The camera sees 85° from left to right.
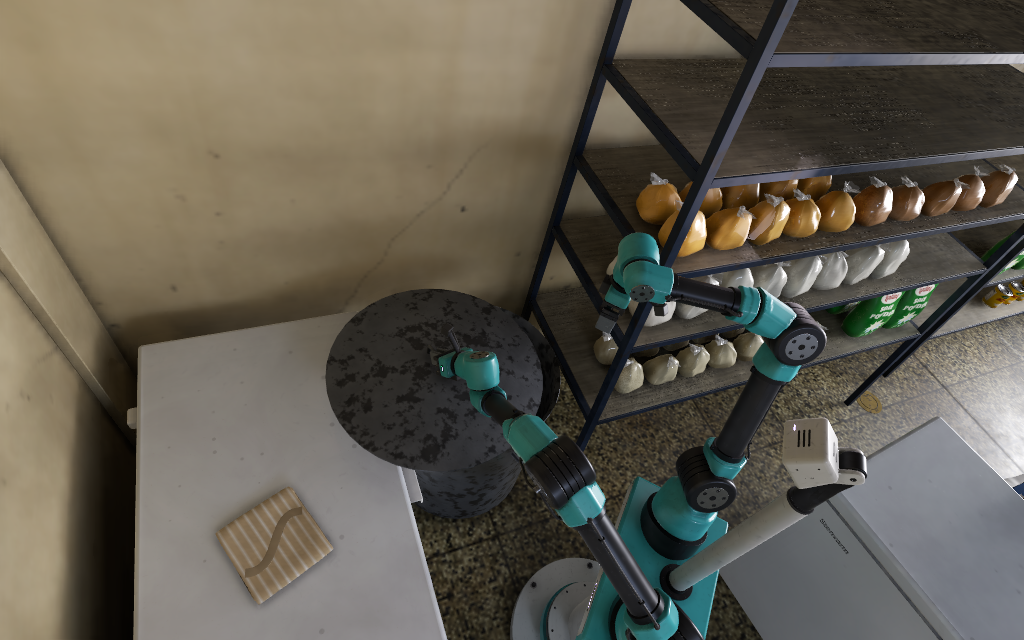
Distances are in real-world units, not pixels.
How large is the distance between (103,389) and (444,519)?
1.286 metres

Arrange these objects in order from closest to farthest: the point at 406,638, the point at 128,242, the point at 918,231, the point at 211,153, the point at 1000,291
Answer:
1. the point at 406,638
2. the point at 211,153
3. the point at 128,242
4. the point at 918,231
5. the point at 1000,291

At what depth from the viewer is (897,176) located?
2.063 meters

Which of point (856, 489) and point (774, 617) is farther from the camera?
point (774, 617)

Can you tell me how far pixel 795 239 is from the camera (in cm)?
169.9

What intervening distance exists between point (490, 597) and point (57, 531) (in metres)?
1.415

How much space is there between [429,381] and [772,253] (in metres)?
1.059

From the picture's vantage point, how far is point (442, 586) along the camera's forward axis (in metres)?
2.125

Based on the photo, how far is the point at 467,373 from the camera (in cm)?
137.5

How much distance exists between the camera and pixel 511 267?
2.180 meters

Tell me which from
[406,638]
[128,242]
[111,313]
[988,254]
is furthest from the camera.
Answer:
[988,254]

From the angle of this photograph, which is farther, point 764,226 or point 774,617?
point 774,617

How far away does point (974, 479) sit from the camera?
1815 mm

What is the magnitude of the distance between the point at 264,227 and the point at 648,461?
6.334 ft

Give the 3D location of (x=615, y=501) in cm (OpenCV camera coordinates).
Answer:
(45.8, 80.3, 246.7)

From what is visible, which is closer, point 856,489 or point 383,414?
point 383,414

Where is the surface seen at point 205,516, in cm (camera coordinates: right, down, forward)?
(-73.3, 47.0, 133.3)

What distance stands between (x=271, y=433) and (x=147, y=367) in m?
0.409

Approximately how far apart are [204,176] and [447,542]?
1581 millimetres

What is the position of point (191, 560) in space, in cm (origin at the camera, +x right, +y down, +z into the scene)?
(-73.0, 54.8, 127.0)

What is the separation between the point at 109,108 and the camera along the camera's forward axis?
123.3 centimetres

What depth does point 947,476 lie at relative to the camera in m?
1.803

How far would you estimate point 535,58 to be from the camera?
151.1 cm
